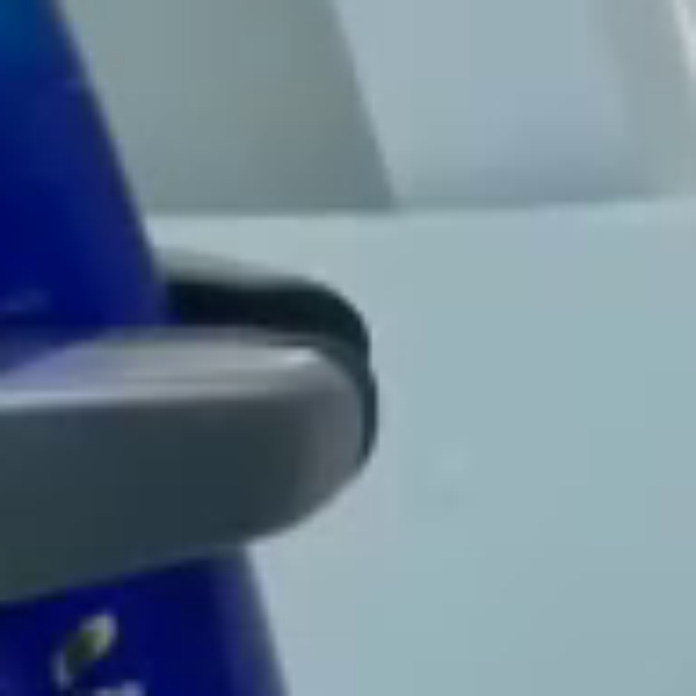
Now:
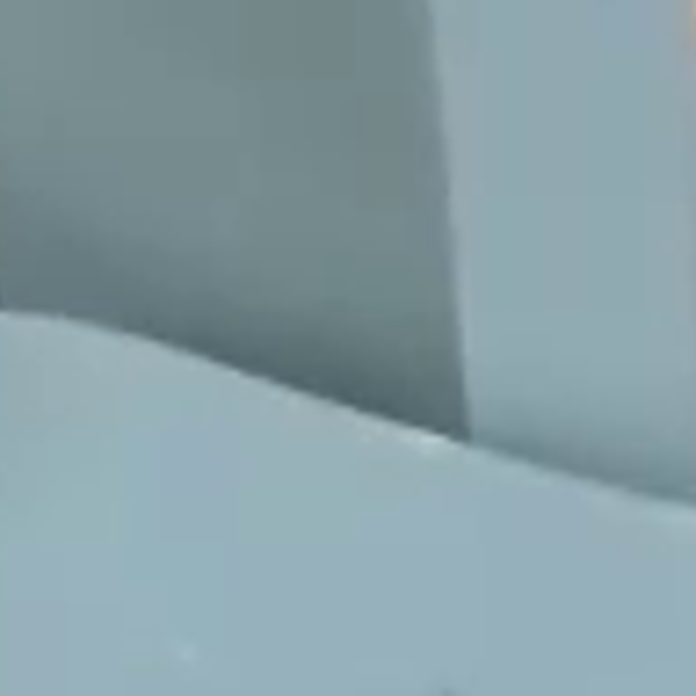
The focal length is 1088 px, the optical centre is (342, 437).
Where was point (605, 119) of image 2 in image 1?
out of view
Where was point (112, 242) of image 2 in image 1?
hidden
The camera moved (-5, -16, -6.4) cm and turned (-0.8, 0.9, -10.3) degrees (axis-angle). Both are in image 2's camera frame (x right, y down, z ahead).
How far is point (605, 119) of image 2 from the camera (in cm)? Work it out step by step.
Match in image 1: out of view, so can't triangulate
Estimated depth ≈ 74.8 cm
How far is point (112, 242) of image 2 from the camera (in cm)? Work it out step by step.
Match in image 1: hidden, so can't triangulate
Estimated depth ≈ 128.9 cm
